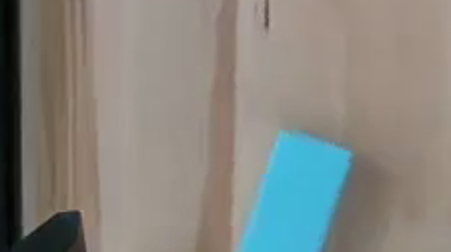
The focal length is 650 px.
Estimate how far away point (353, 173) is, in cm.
25.3
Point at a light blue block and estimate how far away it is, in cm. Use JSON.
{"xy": [291, 213], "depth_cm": 24.4}
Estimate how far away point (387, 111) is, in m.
0.249
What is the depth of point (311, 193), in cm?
24.2
